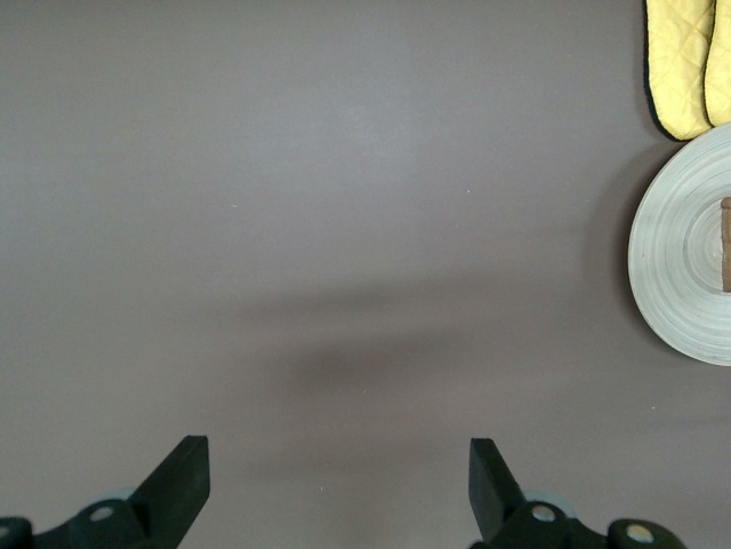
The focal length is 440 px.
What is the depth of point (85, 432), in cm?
57.3
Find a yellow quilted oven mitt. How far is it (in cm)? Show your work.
Location: (679, 23)
Endpoints: (648, 70), (704, 70)
Apparent size = 704 − 648 = 56 px
Actual size ≈ 6.0 cm
Distance from the camera = focal length × actual size ÷ apparent size = 440 × 6.0 ÷ 56 = 47.1 cm
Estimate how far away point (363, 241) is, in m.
0.54
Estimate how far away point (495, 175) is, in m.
0.53
